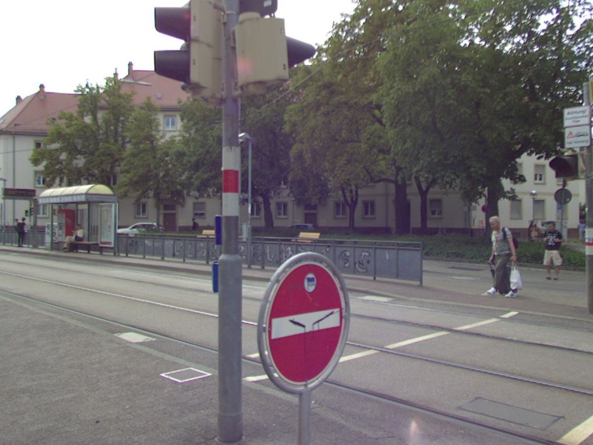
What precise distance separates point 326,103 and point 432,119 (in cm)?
749

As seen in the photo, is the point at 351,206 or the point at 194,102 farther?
the point at 351,206

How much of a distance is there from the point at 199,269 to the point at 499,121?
11.3 metres

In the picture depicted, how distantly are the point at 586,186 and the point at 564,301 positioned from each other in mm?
52410

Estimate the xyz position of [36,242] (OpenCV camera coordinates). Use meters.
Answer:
(-14.26, 1.06, 29.54)

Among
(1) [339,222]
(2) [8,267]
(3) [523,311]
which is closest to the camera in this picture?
(3) [523,311]

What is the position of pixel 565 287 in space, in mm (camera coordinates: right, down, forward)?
(6654, 1557, 13598)

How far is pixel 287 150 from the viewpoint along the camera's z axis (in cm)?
3589

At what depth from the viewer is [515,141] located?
829 inches

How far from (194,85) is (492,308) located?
22.9 ft

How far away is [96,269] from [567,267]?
15.1 metres

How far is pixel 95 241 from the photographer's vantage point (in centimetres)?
2416

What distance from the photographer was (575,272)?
1767 centimetres

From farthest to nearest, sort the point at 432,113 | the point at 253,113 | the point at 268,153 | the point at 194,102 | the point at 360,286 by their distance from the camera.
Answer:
the point at 194,102
the point at 268,153
the point at 253,113
the point at 432,113
the point at 360,286

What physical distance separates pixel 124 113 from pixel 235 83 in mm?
51369

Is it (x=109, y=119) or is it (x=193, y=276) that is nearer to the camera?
(x=193, y=276)

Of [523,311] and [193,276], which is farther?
[193,276]

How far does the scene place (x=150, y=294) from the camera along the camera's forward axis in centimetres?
1054

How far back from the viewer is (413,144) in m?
21.8

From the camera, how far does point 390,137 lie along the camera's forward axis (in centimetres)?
2597

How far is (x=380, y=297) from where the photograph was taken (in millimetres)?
10270

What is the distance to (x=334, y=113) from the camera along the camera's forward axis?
26756 millimetres

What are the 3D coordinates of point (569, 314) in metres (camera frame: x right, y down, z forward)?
(4.23, 1.38, 8.53)
